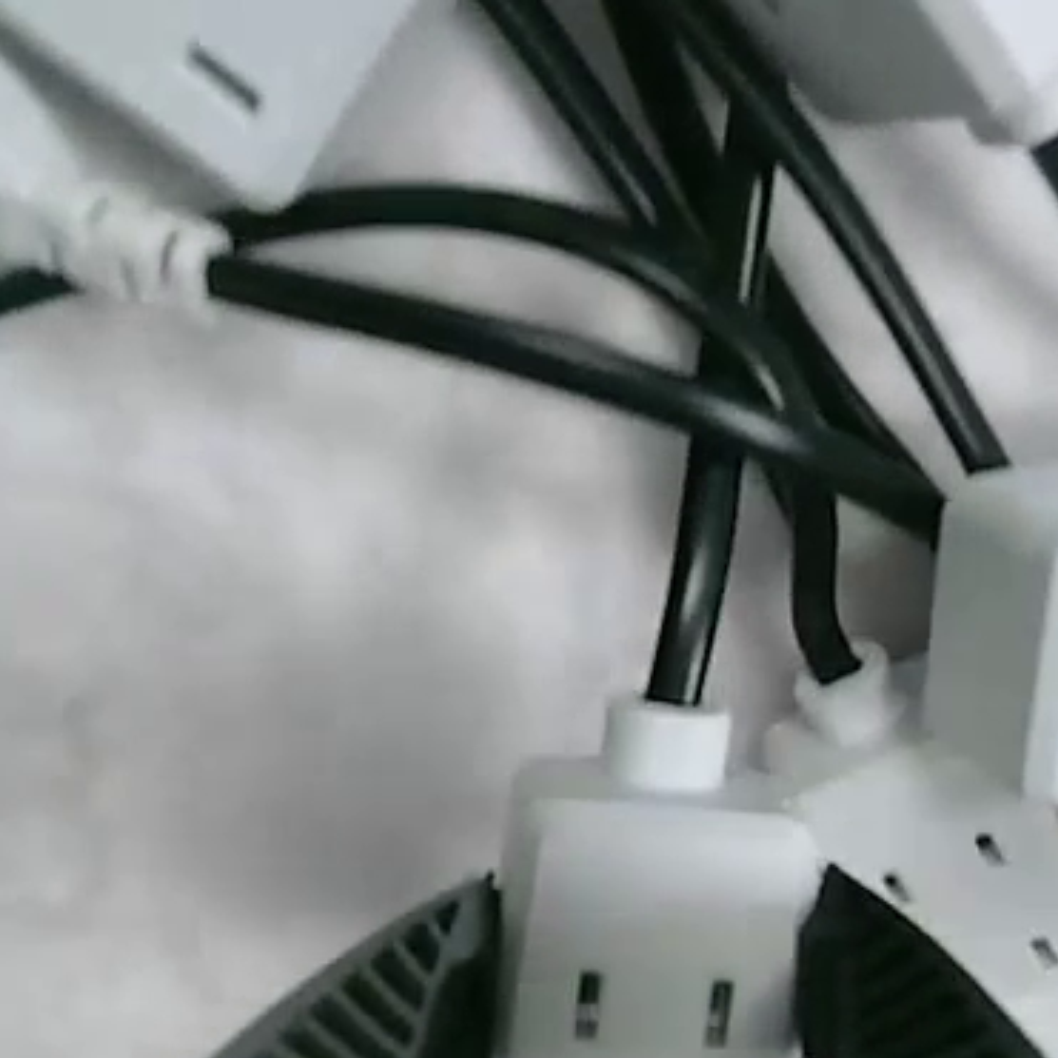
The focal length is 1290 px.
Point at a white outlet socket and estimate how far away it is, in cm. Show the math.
Position in the image: (640, 1042)
Edges: (501, 987), (790, 1017)
Span in the image = sqrt((790 - 501)^2 + (1017 - 987)^2) = 291 px
Physical span: about 2.7 cm
Depth = focal length * physical span / span in the image = 1290 * 2.7 / 291 = 12.0 cm
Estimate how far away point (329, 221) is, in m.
0.12
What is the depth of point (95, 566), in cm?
13.7
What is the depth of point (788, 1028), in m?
0.12
